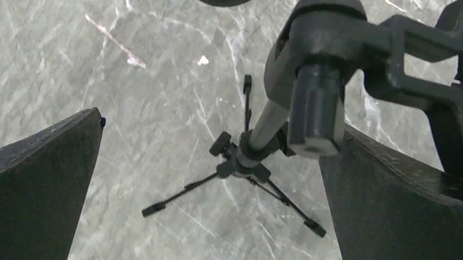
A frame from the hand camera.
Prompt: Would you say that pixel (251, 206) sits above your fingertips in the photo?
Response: nope

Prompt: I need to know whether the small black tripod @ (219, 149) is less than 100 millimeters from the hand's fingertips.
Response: nope

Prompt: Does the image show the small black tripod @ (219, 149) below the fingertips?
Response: yep

